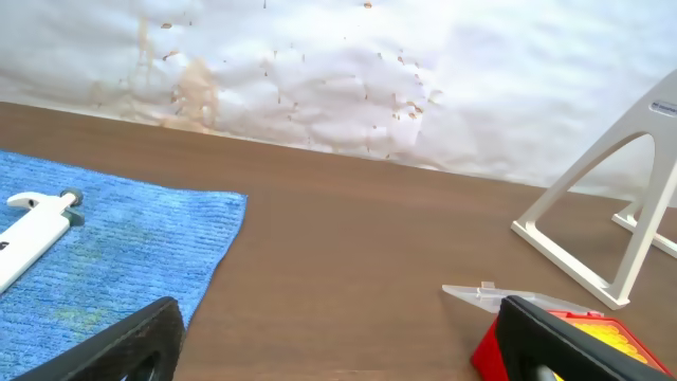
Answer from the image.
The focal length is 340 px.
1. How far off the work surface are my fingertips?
171 millimeters
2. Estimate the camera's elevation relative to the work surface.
249 millimeters
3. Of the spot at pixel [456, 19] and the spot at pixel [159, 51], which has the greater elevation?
the spot at pixel [456, 19]
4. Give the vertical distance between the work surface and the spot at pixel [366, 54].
174 millimeters
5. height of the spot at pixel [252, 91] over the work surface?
81 millimeters
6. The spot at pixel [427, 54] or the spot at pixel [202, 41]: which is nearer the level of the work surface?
the spot at pixel [202, 41]
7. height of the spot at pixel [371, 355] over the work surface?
0 millimeters
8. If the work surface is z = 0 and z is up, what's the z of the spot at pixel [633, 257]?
65 millimeters
